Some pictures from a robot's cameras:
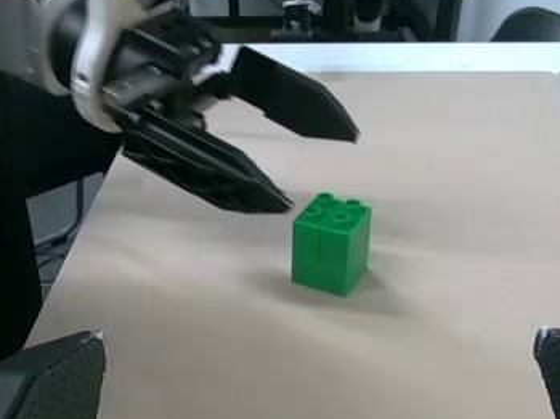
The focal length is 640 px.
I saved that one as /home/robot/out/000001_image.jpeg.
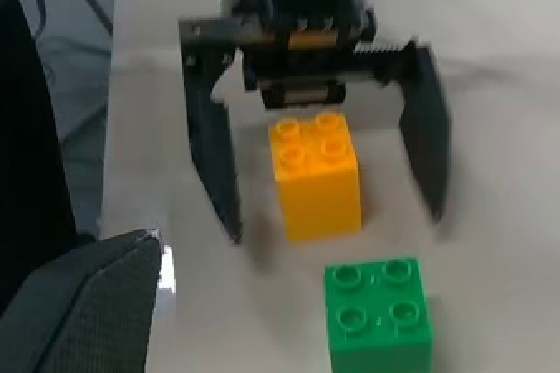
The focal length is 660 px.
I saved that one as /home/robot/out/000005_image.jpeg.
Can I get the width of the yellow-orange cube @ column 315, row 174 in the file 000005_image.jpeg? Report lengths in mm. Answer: 30 mm
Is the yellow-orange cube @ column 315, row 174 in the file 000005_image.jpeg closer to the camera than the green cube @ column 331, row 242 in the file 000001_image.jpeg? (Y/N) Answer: Y
